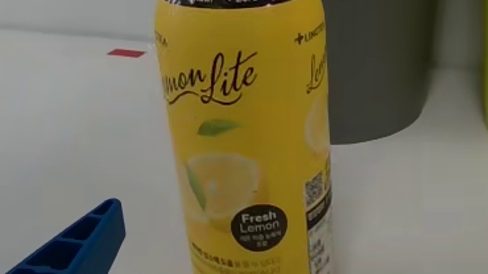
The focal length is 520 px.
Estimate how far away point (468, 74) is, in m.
0.503
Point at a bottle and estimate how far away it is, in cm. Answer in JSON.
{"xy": [243, 59], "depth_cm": 16.5}
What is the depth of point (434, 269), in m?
0.270
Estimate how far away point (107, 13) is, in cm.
64.9
